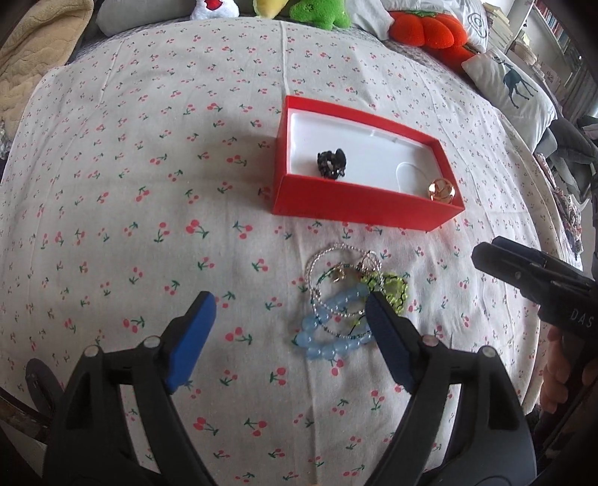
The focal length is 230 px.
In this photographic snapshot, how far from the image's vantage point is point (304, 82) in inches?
10.70

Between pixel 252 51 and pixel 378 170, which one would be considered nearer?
pixel 378 170

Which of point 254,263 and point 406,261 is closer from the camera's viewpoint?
point 254,263

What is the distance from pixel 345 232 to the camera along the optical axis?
7.77 inches

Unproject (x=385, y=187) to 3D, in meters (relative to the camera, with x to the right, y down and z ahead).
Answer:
(0.083, -0.041, 0.184)

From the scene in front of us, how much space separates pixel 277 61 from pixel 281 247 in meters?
0.283

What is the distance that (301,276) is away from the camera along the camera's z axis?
172 mm

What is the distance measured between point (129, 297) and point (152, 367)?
0.110 meters

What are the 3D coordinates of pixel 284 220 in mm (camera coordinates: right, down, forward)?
(-4, -13, 190)

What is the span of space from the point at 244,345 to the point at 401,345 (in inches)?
4.33

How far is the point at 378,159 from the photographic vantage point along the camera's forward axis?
0.637 ft

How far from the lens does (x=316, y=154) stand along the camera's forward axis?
7.03 inches

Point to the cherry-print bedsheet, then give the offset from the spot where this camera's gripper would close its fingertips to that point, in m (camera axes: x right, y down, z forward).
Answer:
(150, 187), offset (-0.121, -0.076, 0.041)

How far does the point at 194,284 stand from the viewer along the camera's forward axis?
15.2 centimetres

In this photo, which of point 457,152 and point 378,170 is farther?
point 457,152

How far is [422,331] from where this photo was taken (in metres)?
0.171

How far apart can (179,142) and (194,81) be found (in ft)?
0.400

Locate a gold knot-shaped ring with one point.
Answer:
[441,189]

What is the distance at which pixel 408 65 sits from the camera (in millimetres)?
342
